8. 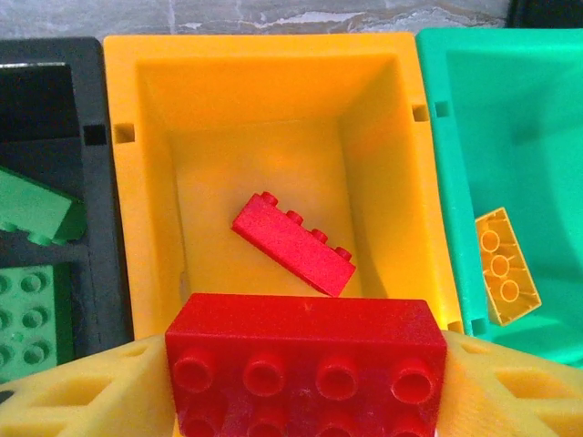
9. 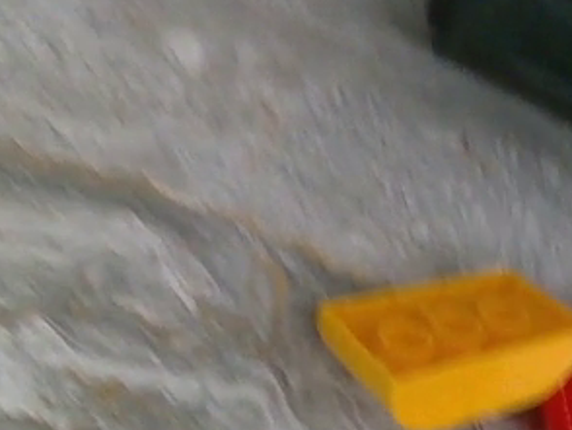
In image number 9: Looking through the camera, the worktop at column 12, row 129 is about 6.6 in away.
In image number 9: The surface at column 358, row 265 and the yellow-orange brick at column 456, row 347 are 1.4 in apart.
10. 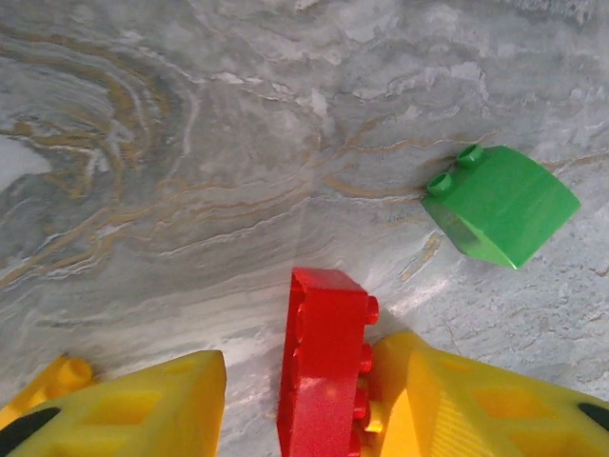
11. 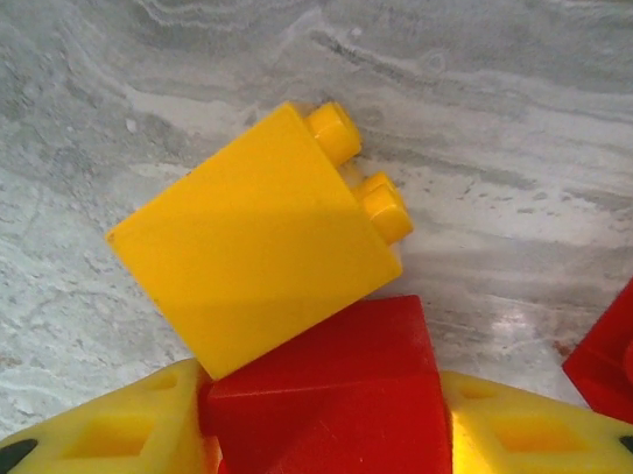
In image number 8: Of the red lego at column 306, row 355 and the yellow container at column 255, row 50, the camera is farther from the yellow container.
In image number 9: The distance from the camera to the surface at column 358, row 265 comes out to 8.2 in.
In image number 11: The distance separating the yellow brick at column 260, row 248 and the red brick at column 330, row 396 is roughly 1.0 in.
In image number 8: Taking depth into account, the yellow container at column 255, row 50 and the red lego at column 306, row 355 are 4.3 in apart.
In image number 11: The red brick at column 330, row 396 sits 2.9 in from the camera.
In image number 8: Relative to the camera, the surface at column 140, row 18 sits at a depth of 7.9 in.
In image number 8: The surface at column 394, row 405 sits 3.1 in from the camera.
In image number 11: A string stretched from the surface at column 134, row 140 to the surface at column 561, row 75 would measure 3.6 in.
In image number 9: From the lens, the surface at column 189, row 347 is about 7.1 in away.
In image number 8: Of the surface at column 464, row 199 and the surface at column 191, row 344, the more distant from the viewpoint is the surface at column 464, row 199.
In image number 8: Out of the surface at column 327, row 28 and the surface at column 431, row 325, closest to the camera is the surface at column 431, row 325.
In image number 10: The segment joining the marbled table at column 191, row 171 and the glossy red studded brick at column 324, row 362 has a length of 3.0 in.
